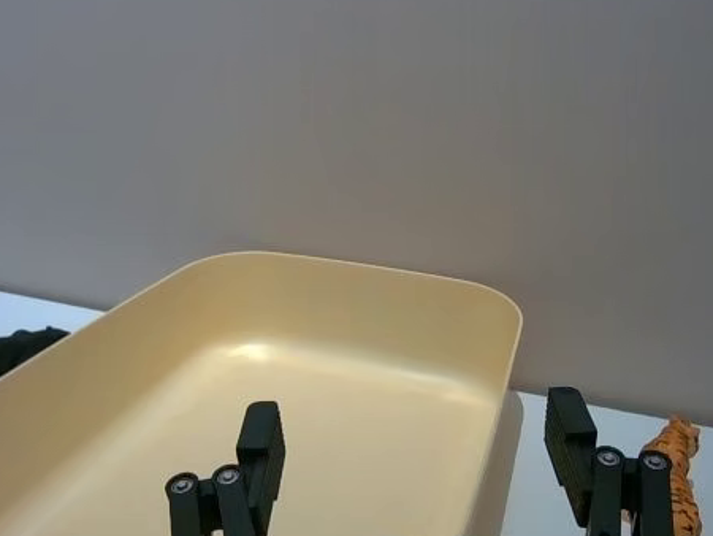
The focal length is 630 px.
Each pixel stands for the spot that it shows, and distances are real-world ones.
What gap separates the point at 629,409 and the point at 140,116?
41.6 centimetres

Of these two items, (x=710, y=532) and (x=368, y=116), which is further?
(x=368, y=116)

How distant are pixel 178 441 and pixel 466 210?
0.240 metres

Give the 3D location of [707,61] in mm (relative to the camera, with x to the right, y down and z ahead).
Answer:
(186, -110, 320)

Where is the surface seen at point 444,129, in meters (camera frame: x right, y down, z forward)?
(0.056, -0.087, 0.393)

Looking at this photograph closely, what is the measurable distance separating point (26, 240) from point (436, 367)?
39.2 centimetres

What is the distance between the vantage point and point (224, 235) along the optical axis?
500 millimetres

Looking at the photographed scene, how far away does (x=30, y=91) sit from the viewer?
505mm

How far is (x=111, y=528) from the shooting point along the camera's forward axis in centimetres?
34.8

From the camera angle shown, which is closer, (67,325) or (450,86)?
(450,86)

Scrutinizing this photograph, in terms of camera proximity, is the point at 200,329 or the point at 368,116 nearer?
the point at 368,116

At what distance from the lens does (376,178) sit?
0.427 m

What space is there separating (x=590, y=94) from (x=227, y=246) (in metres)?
0.293

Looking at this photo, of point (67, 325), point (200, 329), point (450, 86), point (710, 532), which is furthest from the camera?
point (67, 325)

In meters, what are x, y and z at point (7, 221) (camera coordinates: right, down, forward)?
(-0.314, -0.042, 0.581)

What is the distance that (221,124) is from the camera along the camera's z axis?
0.455 metres

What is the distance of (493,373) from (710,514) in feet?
0.506

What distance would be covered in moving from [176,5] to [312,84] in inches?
4.23

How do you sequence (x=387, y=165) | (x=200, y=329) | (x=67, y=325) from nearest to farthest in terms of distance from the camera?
(x=387, y=165) → (x=200, y=329) → (x=67, y=325)

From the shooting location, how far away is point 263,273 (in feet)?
1.603

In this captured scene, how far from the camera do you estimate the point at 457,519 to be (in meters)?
0.337

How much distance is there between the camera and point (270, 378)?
0.471 meters

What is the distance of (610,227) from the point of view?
37.7 centimetres
